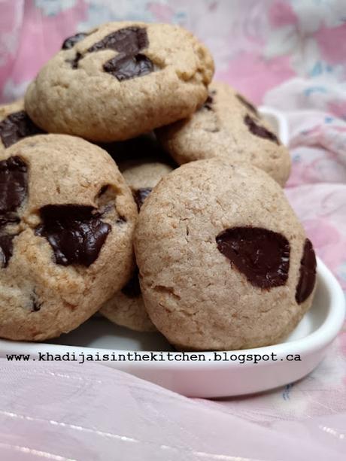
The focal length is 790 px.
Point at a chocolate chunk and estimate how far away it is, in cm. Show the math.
Location: (73, 232)
Opposite edges: (40, 213), (100, 249)
Span in the image = sqrt((100 - 40)**2 + (249 - 213)**2) = 70 px
Actual span ~ 2.2 cm
Distance = focal length * actual span / span in the image = 790 * 2.2 / 70 = 24.8 cm
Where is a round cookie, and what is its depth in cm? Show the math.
Location: (222, 258)
Opposite edges: (186, 165), (258, 345)
Span in the image = sqrt((258 - 186)**2 + (345 - 165)**2) = 194 px
Actual span ~ 6.2 cm
Distance = focal length * actual span / span in the image = 790 * 6.2 / 194 = 25.2 cm
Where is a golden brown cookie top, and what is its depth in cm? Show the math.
Location: (120, 82)
Opposite edges: (25, 104), (212, 59)
Span in the image = sqrt((212 - 25)**2 + (104 - 59)**2) = 192 px
Actual span ~ 6.9 cm
Distance = focal length * actual span / span in the image = 790 * 6.9 / 192 = 28.4 cm
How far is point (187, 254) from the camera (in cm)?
24.6
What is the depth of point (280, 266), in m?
0.258
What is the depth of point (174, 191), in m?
0.256
